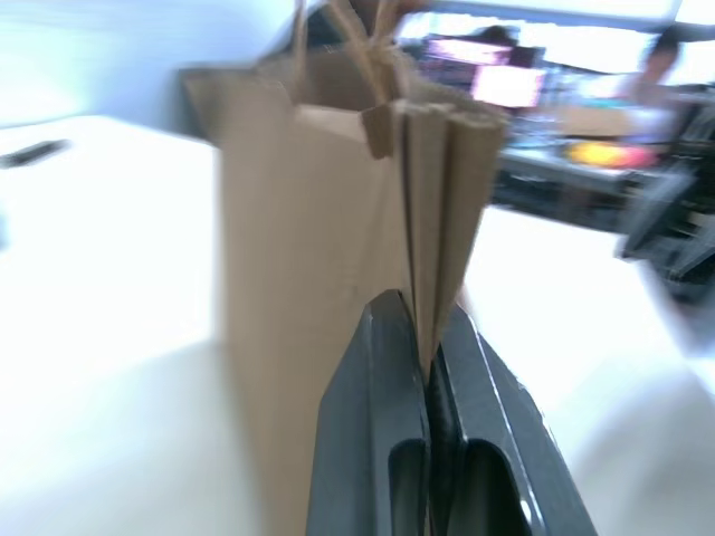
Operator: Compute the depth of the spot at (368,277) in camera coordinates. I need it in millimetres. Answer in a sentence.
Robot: From the lens, the spot at (368,277) is about 102 mm away.
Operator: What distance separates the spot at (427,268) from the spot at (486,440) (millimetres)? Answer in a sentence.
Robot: The distance from the spot at (427,268) to the spot at (486,440) is 26 mm.
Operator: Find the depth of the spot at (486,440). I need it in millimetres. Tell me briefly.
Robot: The depth of the spot at (486,440) is 57 mm.
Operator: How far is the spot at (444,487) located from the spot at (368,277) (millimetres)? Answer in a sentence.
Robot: The spot at (368,277) lies at a distance from the spot at (444,487) of about 50 mm.
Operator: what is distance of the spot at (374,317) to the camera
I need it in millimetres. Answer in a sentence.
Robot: Relative to the camera, the spot at (374,317) sits at a depth of 73 mm.
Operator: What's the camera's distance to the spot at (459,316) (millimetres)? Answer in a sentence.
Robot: From the look of it, the spot at (459,316) is 74 mm from the camera.
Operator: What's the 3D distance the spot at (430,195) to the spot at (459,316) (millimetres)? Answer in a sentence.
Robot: The actual distance between the spot at (430,195) and the spot at (459,316) is close to 21 mm.
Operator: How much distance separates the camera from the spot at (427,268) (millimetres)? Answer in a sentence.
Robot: The camera sees the spot at (427,268) at a depth of 69 mm.
